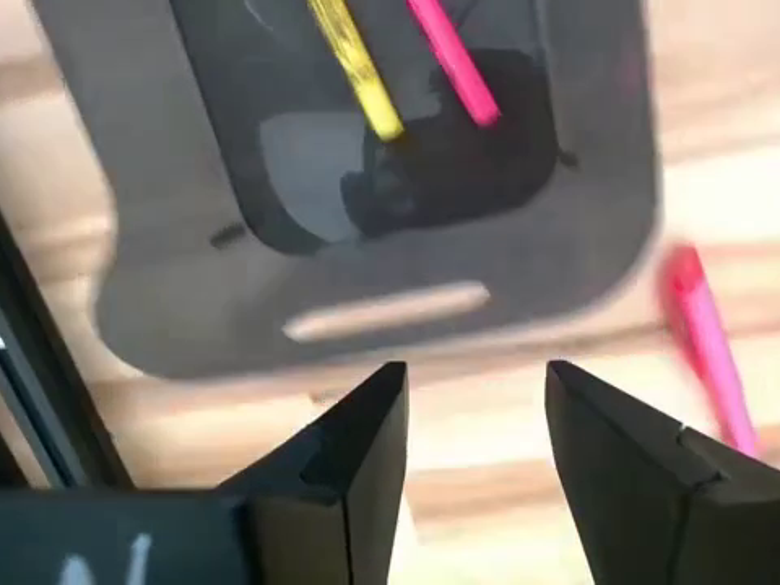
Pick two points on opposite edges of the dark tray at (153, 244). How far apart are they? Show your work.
Physical size ~ 20.7 cm
Opposite edges: (111, 190), (660, 190)
Apparent size = 660 - 111 = 549 px
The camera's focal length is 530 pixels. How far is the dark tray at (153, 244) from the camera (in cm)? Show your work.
Depth = focal length * physical size / apparent size = 530 * 20.7 / 549 = 20.0 cm
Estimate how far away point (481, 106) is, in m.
0.178
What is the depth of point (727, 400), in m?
0.208
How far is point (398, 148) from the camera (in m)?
0.191
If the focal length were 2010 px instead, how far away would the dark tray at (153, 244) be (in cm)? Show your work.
Depth = focal length * physical size / apparent size = 2010 * 20.7 / 549 = 75.8 cm
